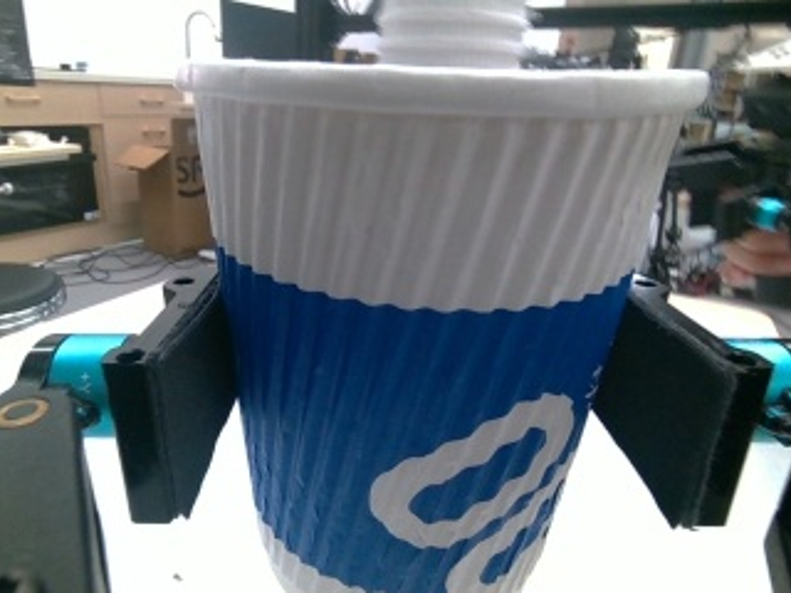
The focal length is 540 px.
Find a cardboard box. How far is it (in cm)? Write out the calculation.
Position in the image: (174, 206)
Endpoints: (157, 149), (174, 257)
Size in the image = √((174 − 157)² + (257 − 149)²) = 109 px
Real size ≈ 51.4 cm
Distance from the camera = focal length × real size / size in the image = 540 × 51.4 / 109 = 254.6 cm
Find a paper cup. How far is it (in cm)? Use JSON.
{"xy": [433, 201], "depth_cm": 5.1}
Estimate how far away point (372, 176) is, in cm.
5.1
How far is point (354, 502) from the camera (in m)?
0.071
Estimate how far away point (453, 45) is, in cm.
25.2
